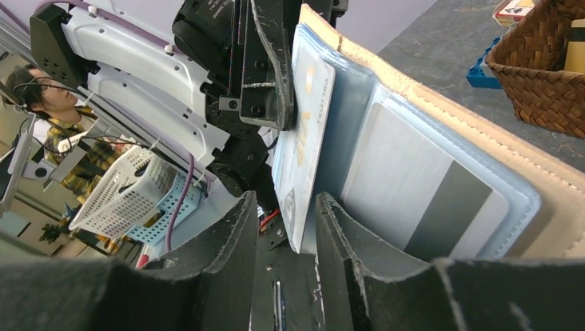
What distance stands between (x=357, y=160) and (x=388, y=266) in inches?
2.59

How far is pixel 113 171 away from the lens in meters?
1.023

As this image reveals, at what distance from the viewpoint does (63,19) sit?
365 millimetres

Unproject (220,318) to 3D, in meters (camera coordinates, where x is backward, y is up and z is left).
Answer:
(-0.065, -0.029, 0.013)

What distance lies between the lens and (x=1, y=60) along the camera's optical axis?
685 mm

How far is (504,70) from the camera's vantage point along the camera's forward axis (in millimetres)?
302

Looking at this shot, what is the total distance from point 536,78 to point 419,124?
238mm

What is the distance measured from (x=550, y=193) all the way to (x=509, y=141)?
0.016 metres

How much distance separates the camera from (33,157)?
2.509 feet

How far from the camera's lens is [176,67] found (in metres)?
0.367

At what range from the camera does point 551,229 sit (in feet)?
0.263

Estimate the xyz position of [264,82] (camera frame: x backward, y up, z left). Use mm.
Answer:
(-216, 52, 17)

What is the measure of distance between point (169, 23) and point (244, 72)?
578 mm

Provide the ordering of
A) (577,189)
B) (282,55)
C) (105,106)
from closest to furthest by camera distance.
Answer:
(577,189) → (282,55) → (105,106)

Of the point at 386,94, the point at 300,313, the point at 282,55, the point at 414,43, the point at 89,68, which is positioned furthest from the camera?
the point at 414,43

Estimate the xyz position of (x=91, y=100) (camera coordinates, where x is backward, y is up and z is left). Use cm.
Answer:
(-74.5, 14.3, 44.0)

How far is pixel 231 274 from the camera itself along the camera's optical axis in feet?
0.238

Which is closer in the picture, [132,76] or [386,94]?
[386,94]

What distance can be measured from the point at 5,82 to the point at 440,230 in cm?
86.3

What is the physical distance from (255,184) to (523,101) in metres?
0.352

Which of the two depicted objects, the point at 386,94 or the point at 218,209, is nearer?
the point at 386,94

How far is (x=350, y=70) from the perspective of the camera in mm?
123

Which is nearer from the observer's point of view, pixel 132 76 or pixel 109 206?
pixel 132 76
